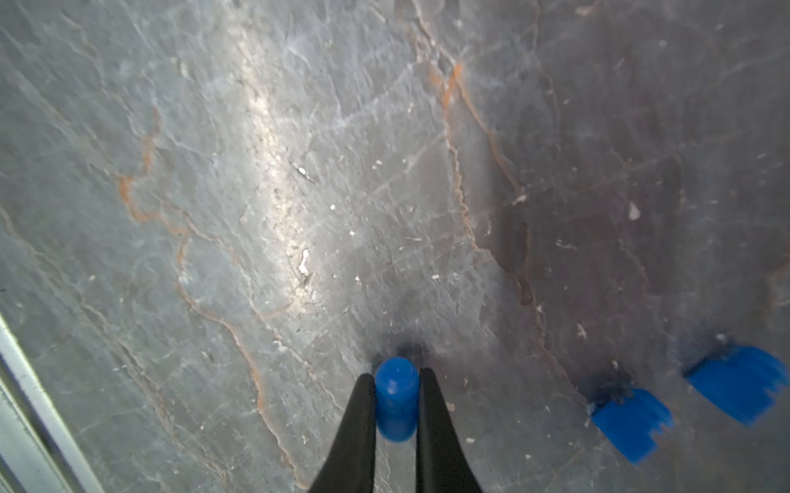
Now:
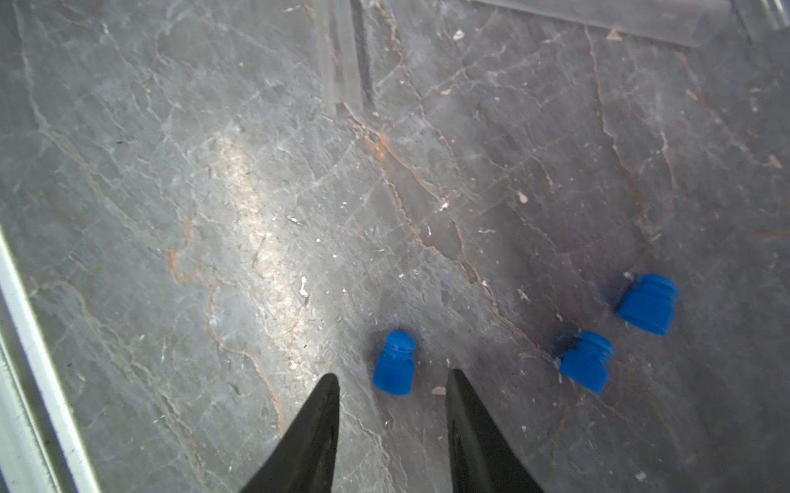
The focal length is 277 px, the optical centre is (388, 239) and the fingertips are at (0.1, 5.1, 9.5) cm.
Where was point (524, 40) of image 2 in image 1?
out of view
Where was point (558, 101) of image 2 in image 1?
[756, 71]
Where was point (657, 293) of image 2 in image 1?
[754, 375]
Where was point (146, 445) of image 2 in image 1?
[106, 389]
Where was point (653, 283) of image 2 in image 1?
[753, 361]
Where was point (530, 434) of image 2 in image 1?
[532, 463]
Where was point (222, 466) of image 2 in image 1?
[193, 424]
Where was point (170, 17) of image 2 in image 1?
out of view
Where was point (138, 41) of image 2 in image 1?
out of view
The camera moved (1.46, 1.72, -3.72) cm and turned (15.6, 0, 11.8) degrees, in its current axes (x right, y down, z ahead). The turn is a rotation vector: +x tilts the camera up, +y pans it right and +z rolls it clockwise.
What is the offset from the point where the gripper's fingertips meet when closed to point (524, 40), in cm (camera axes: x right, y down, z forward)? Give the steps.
Same point in image 1: out of view, so can't triangulate
Estimated depth ~ 12.0 cm
Right of the camera ~ 5.9 cm
Down from the camera ~ -8.1 cm
Offset = (right, down, depth) - fingertips = (5.9, -8.1, 12.0) - (0.1, 5.1, 9.5) = (5.8, -13.2, 2.5) cm
Between the fingers? no
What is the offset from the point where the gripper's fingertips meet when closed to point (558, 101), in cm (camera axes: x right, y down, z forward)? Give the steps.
Same point in image 1: (756, 71)
Lens distortion: small
Without the rotation = (756, 71) rotated by (-15.6, 0, -11.8) degrees = (675, 102)
Disparity in x = 675 - 558 = 117 px
Pixels from centre = 675 - 388 = 287 px
Depth = (focal length * move right - pixels from centre * move ahead) / disparity = (277 * 1.46 - 287 * (-3.72)) / 117 = (404.42 - (-1067.64)) / 117 = 1472.06 / 117 = 12.6 cm
Right of the camera ~ 7.7 cm
Down from the camera ~ -5.9 cm
Offset = (right, down, depth) - fingertips = (7.7, -5.9, 12.6) - (0.1, 5.1, 9.5) = (7.6, -11.0, 3.1) cm
Between the fingers? no
